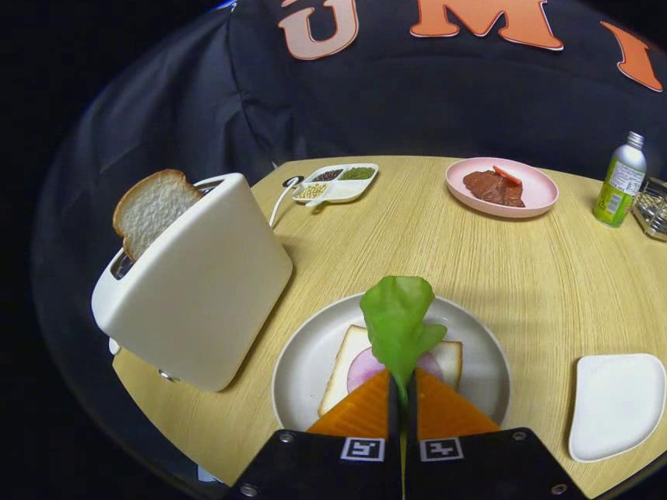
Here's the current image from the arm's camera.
> Measure how far the cream toaster located at (x=203, y=288) and the spot at (x=510, y=295) are from each other. Measure in inches.
12.2 inches
> How far is the pale round plate located at (x=297, y=367) from where the picture was taken? Measure in inches.
8.3 inches
> Quick one: the small divided dish located at (x=337, y=183) or the pink plate located at (x=503, y=187), which is farther out from the camera?
the small divided dish
> the camera and the cream toaster located at (x=203, y=288) less than 4.2 inches apart?
no
